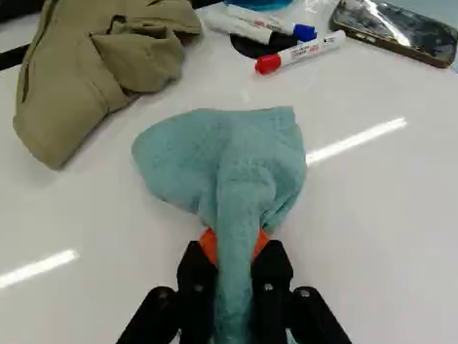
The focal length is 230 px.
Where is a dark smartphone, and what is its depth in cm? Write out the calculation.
Location: (397, 29)
Endpoints: (336, 8), (457, 50)
Apparent size = sqrt((457 - 336)**2 + (50 - 8)**2) = 128 px
Actual size ~ 16.2 cm
Depth = focal length * actual size / apparent size = 230 * 16.2 / 128 = 29.1 cm
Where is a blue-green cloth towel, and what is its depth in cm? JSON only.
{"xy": [232, 161], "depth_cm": 14.1}
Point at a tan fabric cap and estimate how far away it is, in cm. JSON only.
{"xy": [106, 54], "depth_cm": 24.3}
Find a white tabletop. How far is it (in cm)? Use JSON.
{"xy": [417, 235], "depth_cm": 20.7}
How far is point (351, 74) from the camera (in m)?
0.282
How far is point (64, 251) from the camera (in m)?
0.204
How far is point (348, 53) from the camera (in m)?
0.296
